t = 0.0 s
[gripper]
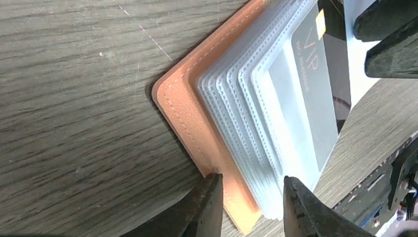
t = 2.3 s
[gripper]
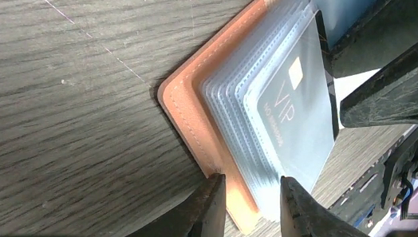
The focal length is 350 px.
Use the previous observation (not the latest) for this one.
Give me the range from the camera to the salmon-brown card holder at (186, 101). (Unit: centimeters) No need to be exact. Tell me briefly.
Depth: 13 cm.

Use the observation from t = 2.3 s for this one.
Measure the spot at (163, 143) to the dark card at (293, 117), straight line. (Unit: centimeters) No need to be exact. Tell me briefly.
About 5 cm apart.

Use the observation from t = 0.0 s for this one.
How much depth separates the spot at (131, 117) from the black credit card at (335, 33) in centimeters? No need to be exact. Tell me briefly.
Estimated 4 cm.

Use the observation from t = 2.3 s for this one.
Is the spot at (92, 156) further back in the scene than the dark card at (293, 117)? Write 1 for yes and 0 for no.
0

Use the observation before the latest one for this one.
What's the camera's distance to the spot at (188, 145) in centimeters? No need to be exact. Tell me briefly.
Roughly 13 cm.

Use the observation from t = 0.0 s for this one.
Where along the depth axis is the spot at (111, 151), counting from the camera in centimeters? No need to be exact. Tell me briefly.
It's 12 cm away.

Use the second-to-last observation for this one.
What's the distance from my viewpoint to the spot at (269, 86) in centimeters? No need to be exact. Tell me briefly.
That's 12 cm.

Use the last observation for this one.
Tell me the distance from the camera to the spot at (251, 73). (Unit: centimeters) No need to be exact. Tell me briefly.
12 cm from the camera.

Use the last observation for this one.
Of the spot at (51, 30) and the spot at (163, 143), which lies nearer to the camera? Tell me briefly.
Looks like the spot at (51, 30).

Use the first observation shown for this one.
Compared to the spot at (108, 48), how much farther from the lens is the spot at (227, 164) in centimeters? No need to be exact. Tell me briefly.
Around 4 cm deeper.

